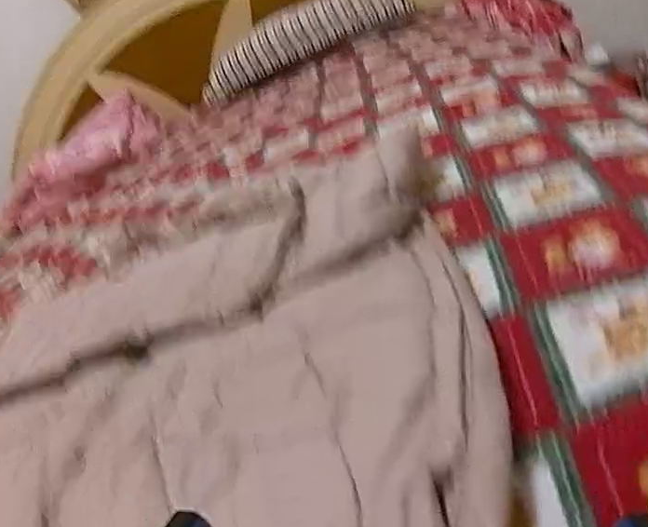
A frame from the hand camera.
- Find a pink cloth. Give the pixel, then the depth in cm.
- (98, 151), 152.3 cm
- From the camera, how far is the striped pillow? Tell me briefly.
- 144.8 cm from the camera.
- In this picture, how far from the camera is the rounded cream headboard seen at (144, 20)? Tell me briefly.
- Roughly 172.1 cm from the viewpoint.
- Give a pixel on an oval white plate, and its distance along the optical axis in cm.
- There isn't an oval white plate in this view.
